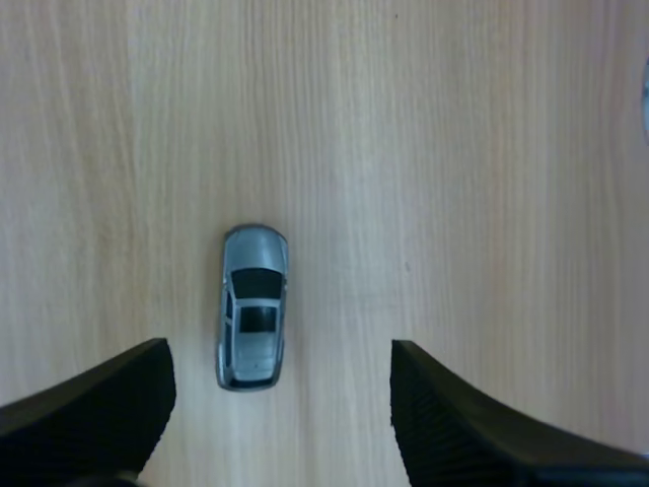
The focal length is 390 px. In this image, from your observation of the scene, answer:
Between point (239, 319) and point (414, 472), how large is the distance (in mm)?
81

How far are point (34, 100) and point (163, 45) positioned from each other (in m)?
0.051

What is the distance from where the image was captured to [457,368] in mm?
203

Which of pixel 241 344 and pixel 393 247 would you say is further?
pixel 393 247

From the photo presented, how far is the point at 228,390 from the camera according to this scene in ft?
0.499

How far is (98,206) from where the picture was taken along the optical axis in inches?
5.92

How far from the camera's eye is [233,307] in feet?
0.483

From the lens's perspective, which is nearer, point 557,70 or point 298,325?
point 298,325

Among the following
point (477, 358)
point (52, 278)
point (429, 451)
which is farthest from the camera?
point (477, 358)

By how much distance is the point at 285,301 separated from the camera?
15.9cm

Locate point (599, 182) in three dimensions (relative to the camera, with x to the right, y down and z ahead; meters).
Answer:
(0.158, -0.038, 0.226)

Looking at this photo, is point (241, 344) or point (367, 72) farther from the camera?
point (367, 72)

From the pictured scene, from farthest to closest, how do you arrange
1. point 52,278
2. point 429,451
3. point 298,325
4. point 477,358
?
point 477,358
point 298,325
point 52,278
point 429,451

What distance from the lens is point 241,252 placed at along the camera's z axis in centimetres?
15.3

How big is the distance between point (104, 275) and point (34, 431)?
0.099m

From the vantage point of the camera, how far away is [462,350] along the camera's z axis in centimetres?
20.4

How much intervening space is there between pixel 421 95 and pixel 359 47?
3.7cm

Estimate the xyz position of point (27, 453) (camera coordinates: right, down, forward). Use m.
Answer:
(-0.048, 0.033, 0.063)

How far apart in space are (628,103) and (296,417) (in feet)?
0.841

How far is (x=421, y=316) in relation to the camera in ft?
0.640

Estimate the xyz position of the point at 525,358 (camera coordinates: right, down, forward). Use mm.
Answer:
(110, 62, 217)

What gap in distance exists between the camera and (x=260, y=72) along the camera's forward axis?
166mm

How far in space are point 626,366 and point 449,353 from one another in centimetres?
12.9
